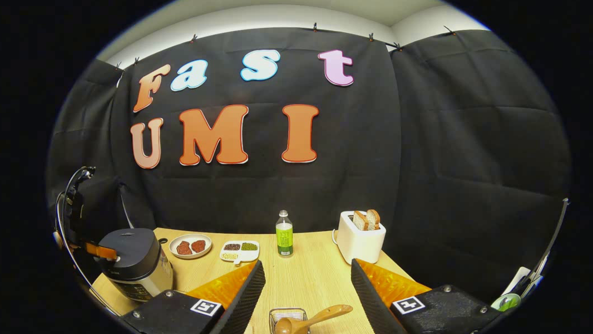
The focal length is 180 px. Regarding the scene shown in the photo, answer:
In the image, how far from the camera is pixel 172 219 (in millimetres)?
790

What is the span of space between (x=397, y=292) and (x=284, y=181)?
75.0 centimetres

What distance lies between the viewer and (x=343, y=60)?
2.533 feet

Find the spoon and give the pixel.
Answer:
(310, 322)

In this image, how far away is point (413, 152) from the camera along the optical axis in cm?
75.5

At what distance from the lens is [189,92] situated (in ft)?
2.37

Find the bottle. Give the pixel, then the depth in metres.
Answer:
[283, 234], 0.579 metres

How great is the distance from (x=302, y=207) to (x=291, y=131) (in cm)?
40.5

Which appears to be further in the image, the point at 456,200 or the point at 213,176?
the point at 213,176

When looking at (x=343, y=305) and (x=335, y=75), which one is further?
(x=335, y=75)

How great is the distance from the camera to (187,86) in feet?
2.35

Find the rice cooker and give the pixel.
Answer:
(134,264)

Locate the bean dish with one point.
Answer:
(239,250)

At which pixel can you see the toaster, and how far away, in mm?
(360, 236), 467 mm

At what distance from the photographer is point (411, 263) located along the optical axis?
65.5 centimetres

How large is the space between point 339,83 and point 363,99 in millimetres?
152

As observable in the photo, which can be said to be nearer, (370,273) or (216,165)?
(370,273)

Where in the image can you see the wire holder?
[289, 327]

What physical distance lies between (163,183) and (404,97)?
1.41 m

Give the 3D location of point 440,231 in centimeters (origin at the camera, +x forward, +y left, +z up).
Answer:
(55.0, -64.5, -30.8)

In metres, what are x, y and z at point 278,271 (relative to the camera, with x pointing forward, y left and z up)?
(0.492, 0.063, -0.388)

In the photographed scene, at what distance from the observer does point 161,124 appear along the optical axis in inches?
28.50

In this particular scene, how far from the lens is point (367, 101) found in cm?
80.4
